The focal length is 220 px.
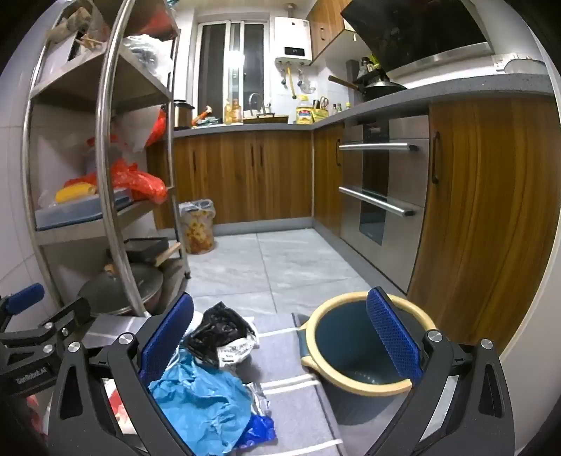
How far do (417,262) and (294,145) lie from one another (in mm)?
1164

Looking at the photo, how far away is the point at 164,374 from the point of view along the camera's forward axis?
23.5 cm

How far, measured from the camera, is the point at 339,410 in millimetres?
254

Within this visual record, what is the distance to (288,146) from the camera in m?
1.440

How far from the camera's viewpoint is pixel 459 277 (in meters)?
0.417

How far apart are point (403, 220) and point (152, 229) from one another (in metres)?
1.547

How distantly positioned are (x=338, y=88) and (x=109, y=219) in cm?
200.1

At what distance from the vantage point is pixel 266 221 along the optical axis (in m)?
1.603

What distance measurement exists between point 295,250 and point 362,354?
895 mm

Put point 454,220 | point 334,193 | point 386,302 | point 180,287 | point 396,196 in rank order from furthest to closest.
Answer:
point 334,193
point 180,287
point 396,196
point 454,220
point 386,302

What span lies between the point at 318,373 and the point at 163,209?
1.514 meters

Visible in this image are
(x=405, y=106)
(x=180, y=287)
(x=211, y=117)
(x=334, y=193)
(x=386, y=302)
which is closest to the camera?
(x=386, y=302)

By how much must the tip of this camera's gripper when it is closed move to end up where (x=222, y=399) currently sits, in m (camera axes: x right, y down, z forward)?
(-0.077, 0.179, 0.080)

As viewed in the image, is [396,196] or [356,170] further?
[356,170]

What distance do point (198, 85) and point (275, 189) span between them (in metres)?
1.461

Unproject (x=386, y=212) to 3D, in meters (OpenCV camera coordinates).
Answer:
(0.402, -0.074, 0.751)

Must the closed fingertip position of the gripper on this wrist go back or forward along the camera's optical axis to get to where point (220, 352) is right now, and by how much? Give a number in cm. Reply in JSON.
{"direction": "forward", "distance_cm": 14.7}

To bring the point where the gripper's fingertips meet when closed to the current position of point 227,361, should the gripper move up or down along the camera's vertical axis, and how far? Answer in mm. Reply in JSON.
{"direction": "down", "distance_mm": 145}

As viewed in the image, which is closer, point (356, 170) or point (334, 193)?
point (356, 170)

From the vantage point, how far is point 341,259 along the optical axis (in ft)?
3.907

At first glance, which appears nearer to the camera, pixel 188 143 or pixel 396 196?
pixel 396 196

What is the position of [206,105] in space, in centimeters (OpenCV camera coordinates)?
(-75.3, -127.7, 181.9)

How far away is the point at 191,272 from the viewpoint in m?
1.074

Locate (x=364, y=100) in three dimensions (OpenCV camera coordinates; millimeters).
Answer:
(458, -722, 964)

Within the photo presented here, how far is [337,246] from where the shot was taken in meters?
1.264

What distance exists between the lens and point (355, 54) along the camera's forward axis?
1318 millimetres

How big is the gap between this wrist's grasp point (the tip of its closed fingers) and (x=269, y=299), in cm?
78.3
